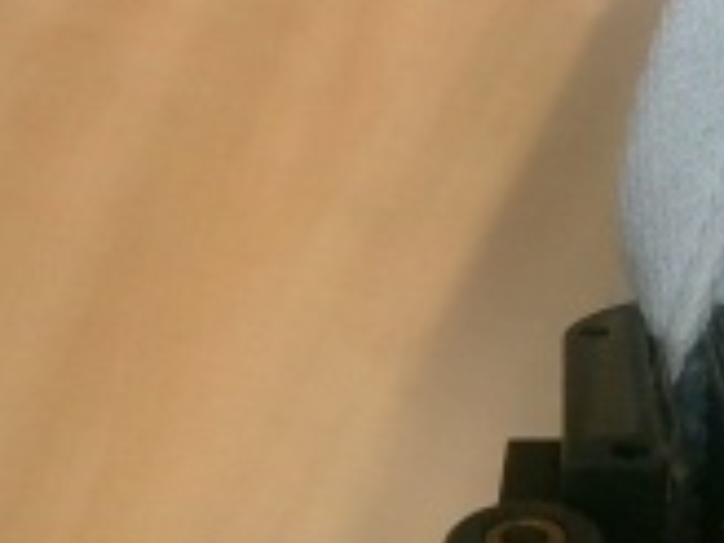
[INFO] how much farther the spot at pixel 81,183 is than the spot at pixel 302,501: 4.5 cm.
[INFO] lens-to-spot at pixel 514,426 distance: 24.0 cm.
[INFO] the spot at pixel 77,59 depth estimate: 31.3 cm.
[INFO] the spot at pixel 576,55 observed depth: 24.6 cm.
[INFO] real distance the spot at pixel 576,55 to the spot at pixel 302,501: 13.7 cm.
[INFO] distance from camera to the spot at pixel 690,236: 11.4 cm.
